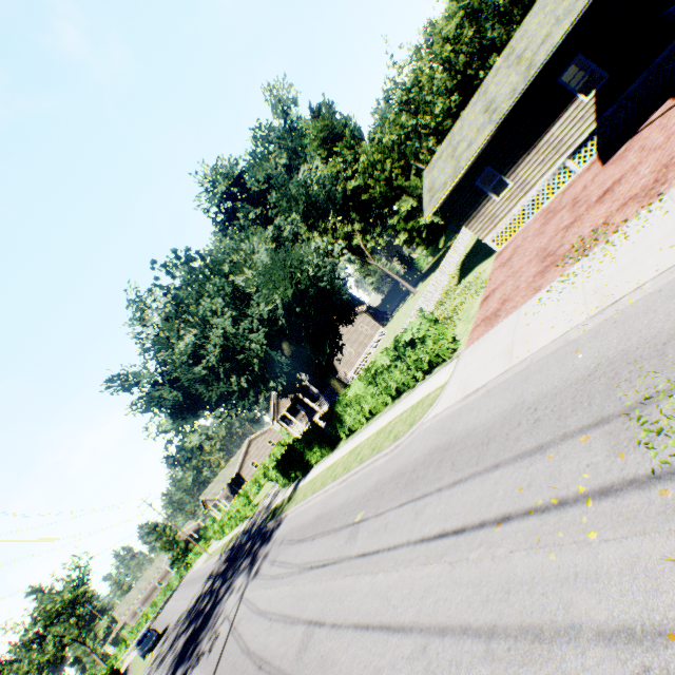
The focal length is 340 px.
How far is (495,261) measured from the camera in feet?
60.9

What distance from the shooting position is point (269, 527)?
22531 mm

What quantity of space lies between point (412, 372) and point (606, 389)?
9410mm

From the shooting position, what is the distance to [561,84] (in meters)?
14.6

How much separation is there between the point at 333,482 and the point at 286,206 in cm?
4095

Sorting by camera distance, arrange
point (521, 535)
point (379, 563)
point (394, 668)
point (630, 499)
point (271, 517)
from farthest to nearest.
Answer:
point (271, 517)
point (379, 563)
point (394, 668)
point (521, 535)
point (630, 499)

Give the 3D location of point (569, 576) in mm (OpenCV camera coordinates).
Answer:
(2682, 2768, 3910)

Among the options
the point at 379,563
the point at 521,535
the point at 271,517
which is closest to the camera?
the point at 521,535

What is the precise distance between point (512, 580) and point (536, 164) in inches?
720

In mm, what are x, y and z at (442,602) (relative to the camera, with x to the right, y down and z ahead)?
(1636, 4135, 5262)

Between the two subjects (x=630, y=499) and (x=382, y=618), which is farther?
(x=382, y=618)

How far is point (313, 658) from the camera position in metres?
7.30

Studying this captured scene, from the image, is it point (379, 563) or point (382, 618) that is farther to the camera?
point (379, 563)

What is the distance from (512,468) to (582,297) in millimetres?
4467

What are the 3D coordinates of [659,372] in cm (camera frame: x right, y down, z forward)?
(449, 49, 471)

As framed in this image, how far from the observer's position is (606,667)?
3.08 meters

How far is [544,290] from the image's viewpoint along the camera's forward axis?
10.0 m

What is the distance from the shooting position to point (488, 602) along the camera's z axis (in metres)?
4.57

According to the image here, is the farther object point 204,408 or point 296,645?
point 204,408

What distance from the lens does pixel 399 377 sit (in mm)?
15023

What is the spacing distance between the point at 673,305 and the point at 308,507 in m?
16.3

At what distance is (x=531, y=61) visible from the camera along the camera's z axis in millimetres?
14578

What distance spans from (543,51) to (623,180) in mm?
7600
